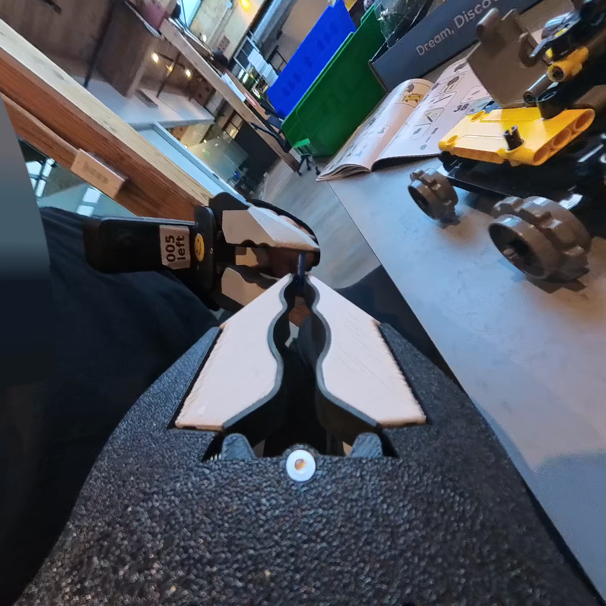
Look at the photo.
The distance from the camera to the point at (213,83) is 423.9 cm.
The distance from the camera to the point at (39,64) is 68.4 cm.
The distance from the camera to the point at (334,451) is 24.2 cm.
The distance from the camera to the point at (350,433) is 7.0 cm.
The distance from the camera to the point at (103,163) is 73.0 cm.
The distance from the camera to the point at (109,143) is 73.1 cm.
